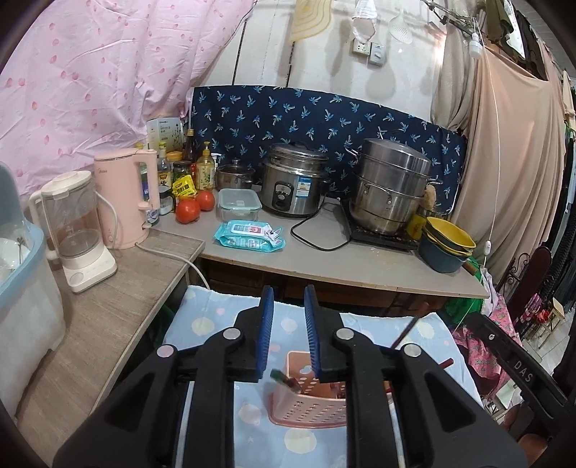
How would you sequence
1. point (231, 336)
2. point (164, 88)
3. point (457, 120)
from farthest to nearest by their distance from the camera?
point (457, 120) > point (164, 88) > point (231, 336)

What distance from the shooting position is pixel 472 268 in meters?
0.70

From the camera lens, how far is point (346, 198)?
3.677 feet

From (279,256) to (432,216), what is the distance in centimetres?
70.7

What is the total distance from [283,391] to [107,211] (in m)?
0.53

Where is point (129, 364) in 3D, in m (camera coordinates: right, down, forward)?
(-0.276, 0.228, 0.259)

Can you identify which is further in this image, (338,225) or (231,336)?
(338,225)

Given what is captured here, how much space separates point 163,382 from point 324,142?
104.5 centimetres

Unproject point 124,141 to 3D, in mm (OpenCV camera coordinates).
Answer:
(-581, -328, 576)

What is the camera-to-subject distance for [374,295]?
0.73 meters

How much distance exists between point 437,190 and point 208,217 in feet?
3.41

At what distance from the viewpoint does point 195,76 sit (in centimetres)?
78.7

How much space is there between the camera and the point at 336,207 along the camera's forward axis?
1038mm

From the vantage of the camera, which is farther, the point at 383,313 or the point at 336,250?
the point at 383,313

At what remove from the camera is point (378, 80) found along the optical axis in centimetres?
87.1

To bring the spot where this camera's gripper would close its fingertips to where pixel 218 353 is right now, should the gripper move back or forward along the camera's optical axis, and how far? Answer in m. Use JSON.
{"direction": "back", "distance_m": 0.064}

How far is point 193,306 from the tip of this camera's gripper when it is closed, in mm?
377

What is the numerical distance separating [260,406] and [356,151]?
1023 mm

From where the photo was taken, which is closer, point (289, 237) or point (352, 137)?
point (289, 237)

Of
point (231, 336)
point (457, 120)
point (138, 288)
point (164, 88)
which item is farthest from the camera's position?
point (457, 120)

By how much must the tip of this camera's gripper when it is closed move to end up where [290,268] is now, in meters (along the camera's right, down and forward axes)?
(0.005, 0.056, 0.452)

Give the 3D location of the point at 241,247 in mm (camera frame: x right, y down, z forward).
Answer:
(-132, 39, 612)

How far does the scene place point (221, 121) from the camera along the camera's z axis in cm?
96.2

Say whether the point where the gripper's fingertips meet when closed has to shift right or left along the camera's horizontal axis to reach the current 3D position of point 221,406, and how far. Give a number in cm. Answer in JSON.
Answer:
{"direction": "left", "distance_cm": 1.8}

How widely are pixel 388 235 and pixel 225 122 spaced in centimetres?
90.0

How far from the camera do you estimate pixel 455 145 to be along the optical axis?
0.83 metres

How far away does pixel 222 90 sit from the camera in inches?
34.38
